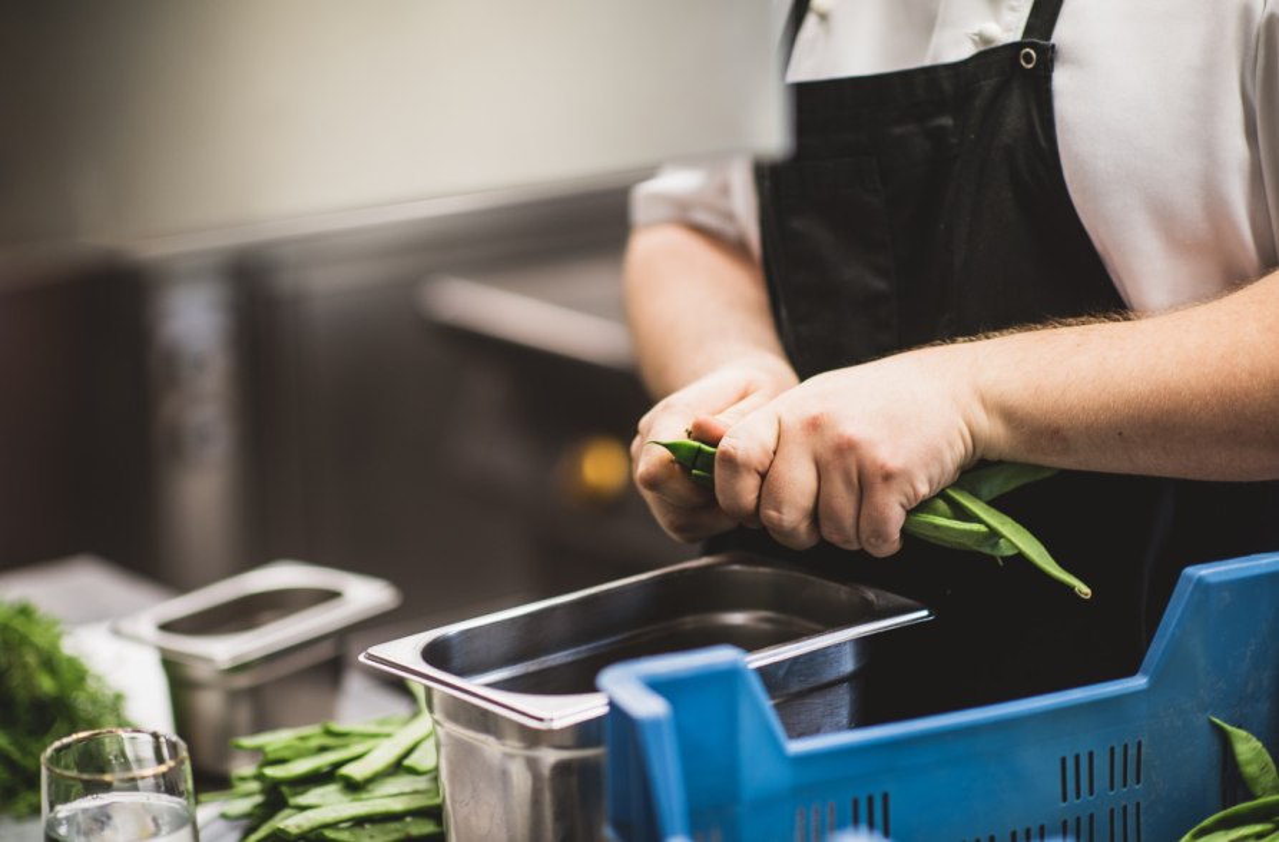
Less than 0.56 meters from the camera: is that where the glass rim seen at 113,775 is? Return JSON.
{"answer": false}
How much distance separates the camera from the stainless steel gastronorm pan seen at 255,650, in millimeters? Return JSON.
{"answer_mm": 1303}
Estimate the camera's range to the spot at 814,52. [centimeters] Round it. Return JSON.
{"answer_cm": 121}
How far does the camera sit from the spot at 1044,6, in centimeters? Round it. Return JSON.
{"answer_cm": 112}
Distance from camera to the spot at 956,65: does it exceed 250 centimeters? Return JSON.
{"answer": false}
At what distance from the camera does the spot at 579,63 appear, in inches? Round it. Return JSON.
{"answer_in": 31}
